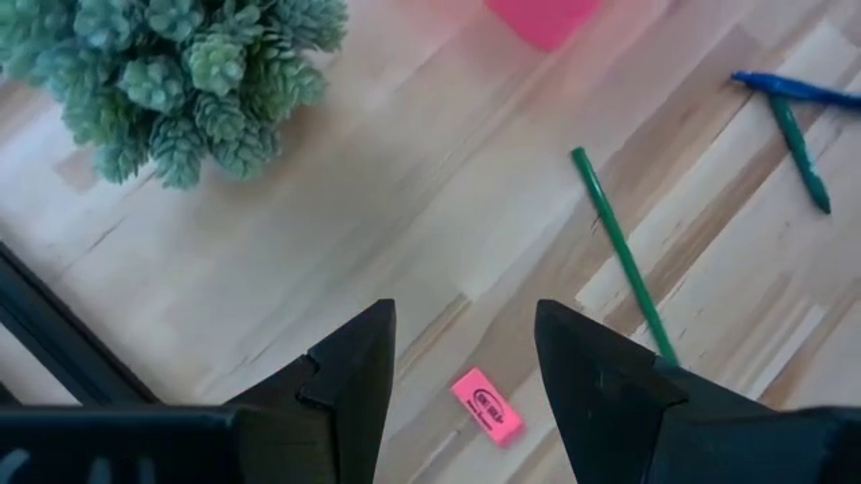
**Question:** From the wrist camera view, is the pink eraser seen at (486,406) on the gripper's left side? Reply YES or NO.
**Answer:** NO

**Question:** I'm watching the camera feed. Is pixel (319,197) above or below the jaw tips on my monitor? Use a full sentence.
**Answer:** Pixel (319,197) appears above the jaw tips in the frame.

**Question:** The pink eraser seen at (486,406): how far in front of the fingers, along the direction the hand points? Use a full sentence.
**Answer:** The approach depth from the fingertips to the pink eraser seen at (486,406) is about 12.1cm.

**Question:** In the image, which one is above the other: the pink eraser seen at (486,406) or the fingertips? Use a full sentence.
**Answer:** In the image, the fingertips are above the pink eraser seen at (486,406).

